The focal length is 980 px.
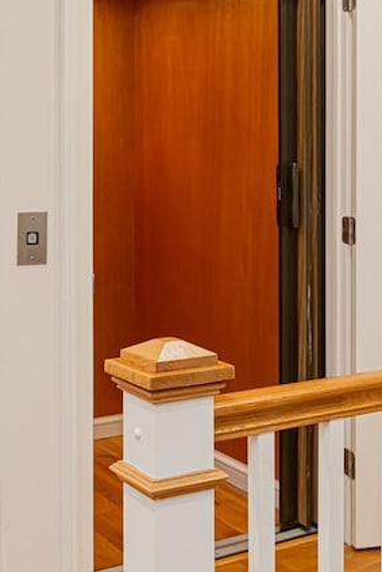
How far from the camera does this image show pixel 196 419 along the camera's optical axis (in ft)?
4.37

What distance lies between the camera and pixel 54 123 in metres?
2.56

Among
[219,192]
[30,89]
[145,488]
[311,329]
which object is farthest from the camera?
[219,192]

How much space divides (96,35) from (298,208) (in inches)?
69.3

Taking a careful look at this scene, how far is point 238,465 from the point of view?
3.93 meters

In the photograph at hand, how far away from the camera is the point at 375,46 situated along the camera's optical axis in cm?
290

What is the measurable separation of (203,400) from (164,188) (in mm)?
3192

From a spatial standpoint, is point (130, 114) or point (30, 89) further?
point (130, 114)

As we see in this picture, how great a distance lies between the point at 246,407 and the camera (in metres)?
1.39

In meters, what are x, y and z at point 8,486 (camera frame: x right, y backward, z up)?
(-0.46, -2.59, -0.51)

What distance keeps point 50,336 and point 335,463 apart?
1298 millimetres

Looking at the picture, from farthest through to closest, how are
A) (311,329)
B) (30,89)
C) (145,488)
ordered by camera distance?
1. (311,329)
2. (30,89)
3. (145,488)

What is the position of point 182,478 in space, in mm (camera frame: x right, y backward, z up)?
(-10, -1330, -254)

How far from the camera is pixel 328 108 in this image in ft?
10.0

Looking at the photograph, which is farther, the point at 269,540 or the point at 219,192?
the point at 219,192

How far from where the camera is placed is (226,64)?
3.95 metres

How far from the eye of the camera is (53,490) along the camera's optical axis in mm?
2651

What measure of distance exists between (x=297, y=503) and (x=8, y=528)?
1085 millimetres

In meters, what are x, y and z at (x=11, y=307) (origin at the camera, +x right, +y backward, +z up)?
(-0.46, -2.55, -0.05)

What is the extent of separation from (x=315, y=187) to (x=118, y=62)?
1.76 m

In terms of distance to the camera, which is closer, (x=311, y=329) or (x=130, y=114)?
(x=311, y=329)

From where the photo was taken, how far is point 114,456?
4286mm

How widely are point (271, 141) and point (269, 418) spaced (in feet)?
7.86
